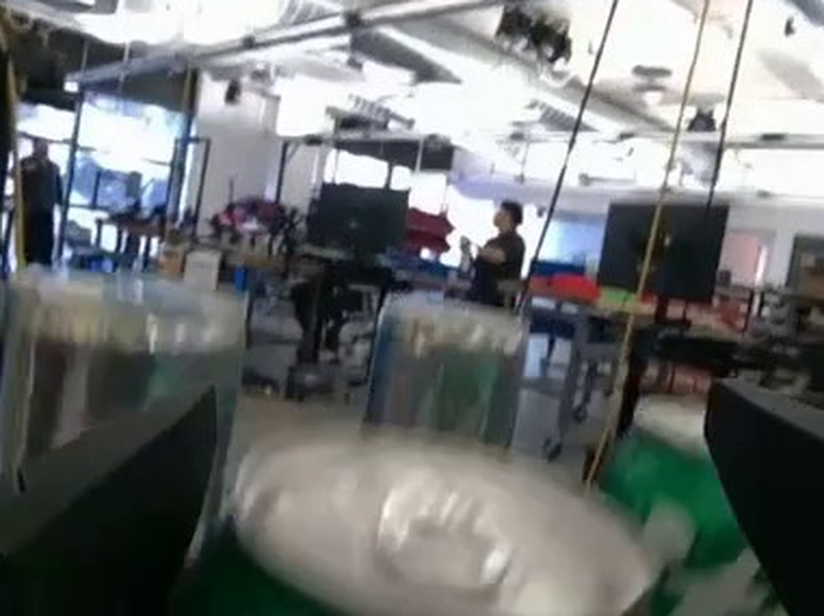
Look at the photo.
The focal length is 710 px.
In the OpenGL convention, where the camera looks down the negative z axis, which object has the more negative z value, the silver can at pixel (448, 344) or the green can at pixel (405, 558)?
the silver can
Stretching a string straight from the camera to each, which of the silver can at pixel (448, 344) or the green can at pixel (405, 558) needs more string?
the silver can
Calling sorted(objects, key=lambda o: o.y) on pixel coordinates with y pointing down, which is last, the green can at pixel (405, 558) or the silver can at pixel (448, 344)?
the green can
